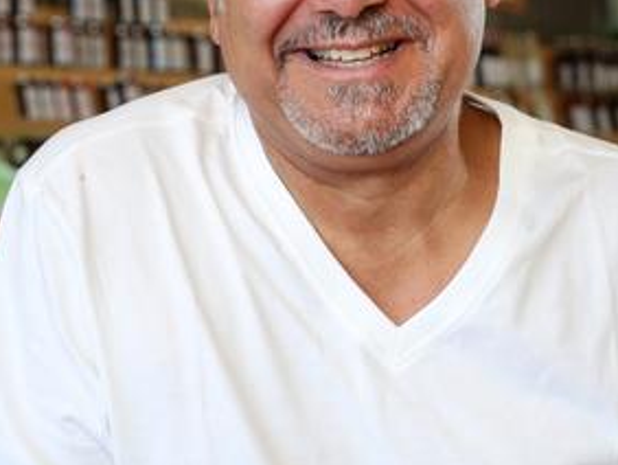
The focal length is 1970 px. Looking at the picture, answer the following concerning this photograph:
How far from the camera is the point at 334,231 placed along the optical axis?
1.87 m

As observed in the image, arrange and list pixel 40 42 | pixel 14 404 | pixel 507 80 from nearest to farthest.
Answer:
pixel 14 404, pixel 40 42, pixel 507 80

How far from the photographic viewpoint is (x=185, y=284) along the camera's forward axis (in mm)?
1794

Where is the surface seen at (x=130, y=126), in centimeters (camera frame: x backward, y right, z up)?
(-192, -17, 10)

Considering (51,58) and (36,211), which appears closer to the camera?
(36,211)

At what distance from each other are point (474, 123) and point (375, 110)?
0.75 feet

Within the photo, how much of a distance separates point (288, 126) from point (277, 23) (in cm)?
10

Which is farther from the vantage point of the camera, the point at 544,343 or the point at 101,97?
the point at 101,97

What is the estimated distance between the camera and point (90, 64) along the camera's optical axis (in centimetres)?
755

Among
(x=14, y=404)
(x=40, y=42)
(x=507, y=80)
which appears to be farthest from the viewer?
(x=507, y=80)

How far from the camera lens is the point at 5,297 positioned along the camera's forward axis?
6.03 feet

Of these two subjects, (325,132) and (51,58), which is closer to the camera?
(325,132)

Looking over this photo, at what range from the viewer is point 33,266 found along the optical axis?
183 cm

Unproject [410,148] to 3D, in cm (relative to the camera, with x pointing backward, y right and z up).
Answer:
(-184, 10, 8)

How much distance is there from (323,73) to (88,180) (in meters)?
0.25

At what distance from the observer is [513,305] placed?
5.89 ft

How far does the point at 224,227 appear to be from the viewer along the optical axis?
1.83m

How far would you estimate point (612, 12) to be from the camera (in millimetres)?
10476

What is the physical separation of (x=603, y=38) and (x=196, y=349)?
28.7 feet

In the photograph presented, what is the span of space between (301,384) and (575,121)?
815 centimetres

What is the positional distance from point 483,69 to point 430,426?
758cm

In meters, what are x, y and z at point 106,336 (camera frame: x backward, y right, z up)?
(-1.78, -0.18, -0.09)

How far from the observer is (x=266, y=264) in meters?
1.81
